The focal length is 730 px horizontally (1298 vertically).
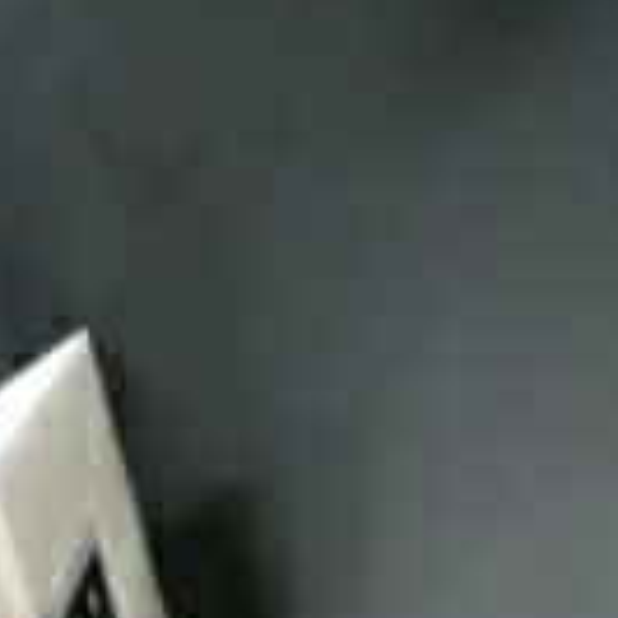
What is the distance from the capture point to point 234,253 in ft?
0.498

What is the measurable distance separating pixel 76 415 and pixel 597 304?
0.341ft

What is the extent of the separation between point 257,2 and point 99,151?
0.037 metres

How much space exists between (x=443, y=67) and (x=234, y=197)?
44mm

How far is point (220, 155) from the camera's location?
0.149 metres

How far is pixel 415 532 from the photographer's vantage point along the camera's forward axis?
15.9 cm

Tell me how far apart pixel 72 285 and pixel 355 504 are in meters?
0.066

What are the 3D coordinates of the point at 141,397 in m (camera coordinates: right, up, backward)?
(-0.036, -0.011, -0.157)

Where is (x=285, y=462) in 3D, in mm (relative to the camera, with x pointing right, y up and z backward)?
(-5, -19, -157)

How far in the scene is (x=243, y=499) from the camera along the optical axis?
0.159 meters

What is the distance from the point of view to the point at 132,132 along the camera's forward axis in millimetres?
149

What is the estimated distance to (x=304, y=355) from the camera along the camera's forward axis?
15.4 cm

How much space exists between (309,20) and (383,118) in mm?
18

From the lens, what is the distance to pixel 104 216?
0.497ft

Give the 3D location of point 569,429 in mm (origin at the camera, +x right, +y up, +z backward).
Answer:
(54, -14, -154)

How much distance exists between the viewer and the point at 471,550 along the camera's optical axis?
0.159 metres

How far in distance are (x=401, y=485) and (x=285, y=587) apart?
29 mm

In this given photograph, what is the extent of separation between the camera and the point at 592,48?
144 millimetres
